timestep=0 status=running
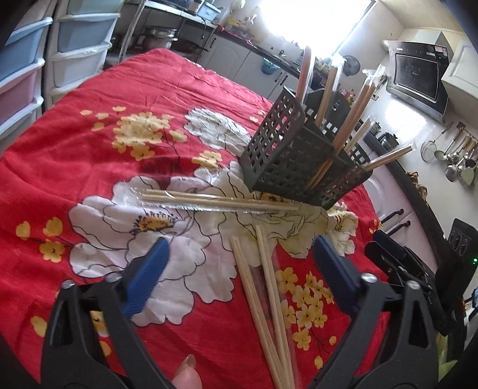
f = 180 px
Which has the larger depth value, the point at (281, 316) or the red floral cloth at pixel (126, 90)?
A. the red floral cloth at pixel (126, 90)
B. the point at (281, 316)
A
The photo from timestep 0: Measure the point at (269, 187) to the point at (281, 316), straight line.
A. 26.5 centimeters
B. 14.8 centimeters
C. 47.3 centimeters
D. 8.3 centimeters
B
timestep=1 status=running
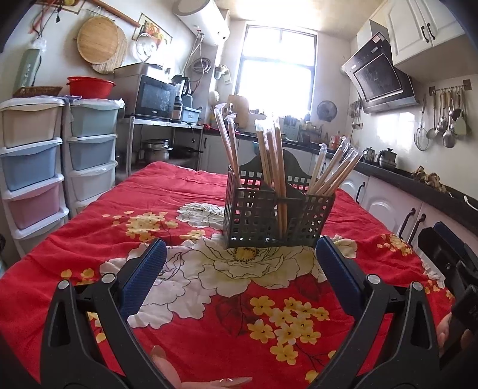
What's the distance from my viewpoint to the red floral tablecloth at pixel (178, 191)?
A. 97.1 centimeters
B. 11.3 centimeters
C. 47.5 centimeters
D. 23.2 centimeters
C
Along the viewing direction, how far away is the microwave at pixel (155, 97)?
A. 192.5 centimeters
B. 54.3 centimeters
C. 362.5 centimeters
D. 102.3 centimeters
D
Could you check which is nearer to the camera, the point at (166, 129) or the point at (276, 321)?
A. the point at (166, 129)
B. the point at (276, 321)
B
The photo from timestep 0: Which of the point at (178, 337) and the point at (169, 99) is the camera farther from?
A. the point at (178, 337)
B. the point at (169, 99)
B
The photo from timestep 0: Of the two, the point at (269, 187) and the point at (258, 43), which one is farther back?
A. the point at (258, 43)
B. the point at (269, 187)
A
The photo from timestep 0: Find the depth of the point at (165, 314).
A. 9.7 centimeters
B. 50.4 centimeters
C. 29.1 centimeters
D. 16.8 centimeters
A
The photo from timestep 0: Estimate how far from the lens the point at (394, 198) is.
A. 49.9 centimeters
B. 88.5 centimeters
A
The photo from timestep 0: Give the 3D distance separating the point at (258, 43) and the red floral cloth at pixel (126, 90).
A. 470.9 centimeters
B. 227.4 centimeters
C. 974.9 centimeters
B
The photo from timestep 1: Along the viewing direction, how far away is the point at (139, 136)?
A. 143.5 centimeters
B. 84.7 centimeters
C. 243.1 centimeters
A
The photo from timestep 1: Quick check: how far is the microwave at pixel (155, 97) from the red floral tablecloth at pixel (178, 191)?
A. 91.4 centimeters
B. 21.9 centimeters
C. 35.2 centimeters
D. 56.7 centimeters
A
